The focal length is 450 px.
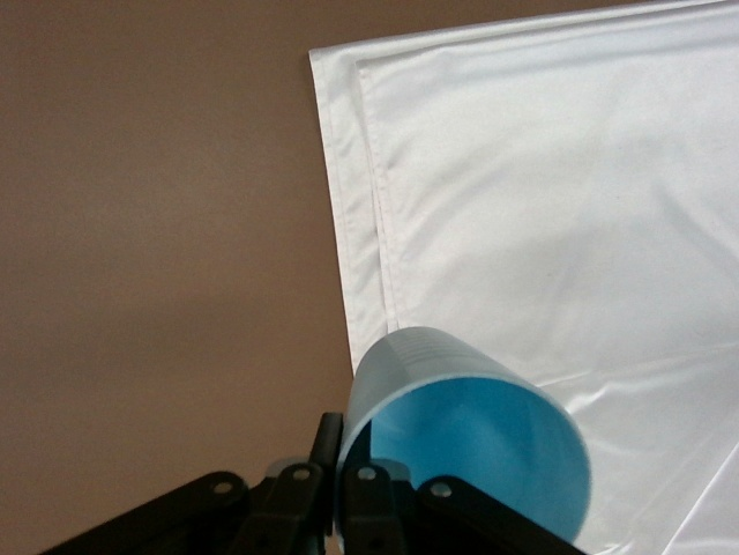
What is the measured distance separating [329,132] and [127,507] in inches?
18.65

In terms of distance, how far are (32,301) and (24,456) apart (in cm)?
18.0

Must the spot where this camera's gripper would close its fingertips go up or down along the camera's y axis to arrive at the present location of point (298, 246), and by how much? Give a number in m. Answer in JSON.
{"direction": "up", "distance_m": 0.098}

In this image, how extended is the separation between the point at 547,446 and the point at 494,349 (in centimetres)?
33.2

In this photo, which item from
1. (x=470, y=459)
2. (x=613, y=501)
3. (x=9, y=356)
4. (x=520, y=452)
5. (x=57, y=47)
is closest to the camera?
(x=520, y=452)

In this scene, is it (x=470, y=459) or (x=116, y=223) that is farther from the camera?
(x=116, y=223)

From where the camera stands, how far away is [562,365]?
0.48 metres

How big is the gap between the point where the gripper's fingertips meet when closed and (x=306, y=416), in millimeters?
344

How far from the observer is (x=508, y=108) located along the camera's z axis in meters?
0.43

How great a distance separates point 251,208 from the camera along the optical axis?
442 mm

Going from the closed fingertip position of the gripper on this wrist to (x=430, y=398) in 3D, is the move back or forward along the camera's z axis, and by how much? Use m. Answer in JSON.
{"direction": "forward", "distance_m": 0.045}

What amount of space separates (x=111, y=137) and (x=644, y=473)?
2.231 feet

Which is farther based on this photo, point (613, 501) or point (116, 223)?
point (613, 501)

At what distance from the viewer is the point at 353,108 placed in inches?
16.57

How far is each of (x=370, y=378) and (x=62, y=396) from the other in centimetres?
47.1

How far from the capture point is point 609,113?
0.43m

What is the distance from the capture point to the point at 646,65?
1.381 feet

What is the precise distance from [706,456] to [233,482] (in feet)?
1.98

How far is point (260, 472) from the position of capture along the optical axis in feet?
1.66

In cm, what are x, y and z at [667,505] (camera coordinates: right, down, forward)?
(35.2, 26.6, 52.9)

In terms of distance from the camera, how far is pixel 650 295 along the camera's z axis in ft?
1.55

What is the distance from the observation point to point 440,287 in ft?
1.52

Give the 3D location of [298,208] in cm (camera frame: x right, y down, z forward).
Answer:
(-7.4, -7.3, 44.3)

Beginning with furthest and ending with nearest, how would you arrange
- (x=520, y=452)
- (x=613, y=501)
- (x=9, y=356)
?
(x=613, y=501), (x=9, y=356), (x=520, y=452)

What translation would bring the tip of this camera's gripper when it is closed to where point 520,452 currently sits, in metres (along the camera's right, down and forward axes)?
(0.067, 0.003, 0.007)

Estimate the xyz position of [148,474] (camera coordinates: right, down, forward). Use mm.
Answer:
(-253, 216, 500)

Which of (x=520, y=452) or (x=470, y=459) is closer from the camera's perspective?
(x=520, y=452)
